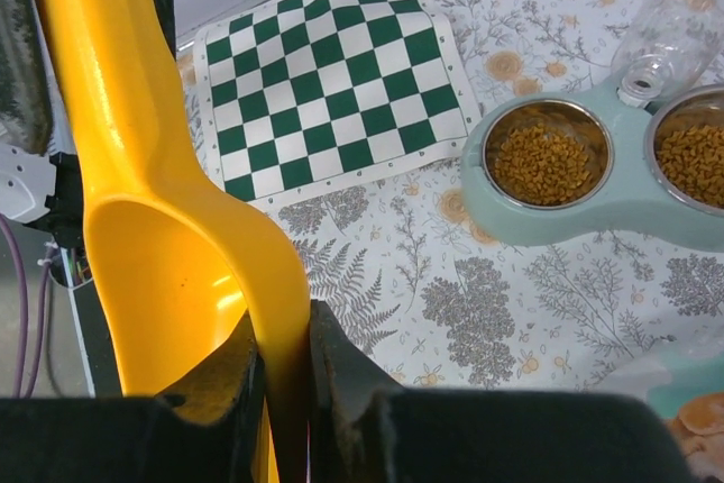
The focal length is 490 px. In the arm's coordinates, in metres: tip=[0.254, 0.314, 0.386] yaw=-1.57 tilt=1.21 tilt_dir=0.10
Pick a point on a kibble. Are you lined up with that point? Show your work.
Kibble: at (541, 163)
Going straight down, the gripper lands at: (290, 306)
Offset right in the picture ≈ 0.168 m
Offset up in the picture ≈ 0.205 m
Picture right, in the arm's axes = (cos(yaw), sin(yaw)) = (cos(-1.57), sin(-1.57)) = (0.001, -1.000)
Picture up, in the arm's axes = (-sin(yaw), cos(yaw)) = (1.000, 0.001)
Move = offset right × picture right + offset up × picture up = 0.168 × (0.001, -1.000) + 0.205 × (1.000, 0.001) = (0.205, -0.168) m
Goal = tip + move = (0.254, 0.314) + (0.205, -0.168) = (0.459, 0.146) m
Distance to move = √(0.205² + (-0.168)²) = 0.265 m
Lined up (within 0.02 m)? 0.265 ≥ 0.02, so no
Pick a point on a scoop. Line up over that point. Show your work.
Scoop: at (194, 258)
Going straight down, the gripper lands at: (290, 306)
Offset right in the picture ≈ -0.026 m
Offset up in the picture ≈ 0.012 m
Picture right, in the arm's axes = (cos(yaw), sin(yaw)) = (cos(-1.57), sin(-1.57)) = (0.001, -1.000)
Picture up, in the arm's axes = (-sin(yaw), cos(yaw)) = (1.000, 0.001)
Move = offset right × picture right + offset up × picture up = -0.026 × (0.001, -1.000) + 0.012 × (1.000, 0.001) = (0.012, 0.026) m
Goal = tip + move = (0.254, 0.314) + (0.012, 0.026) = (0.266, 0.340) m
Distance to move = √(0.012² + 0.026²) = 0.029 m
Lined up before the move (within 0.02 m)? 0.029 ≥ 0.02, so no
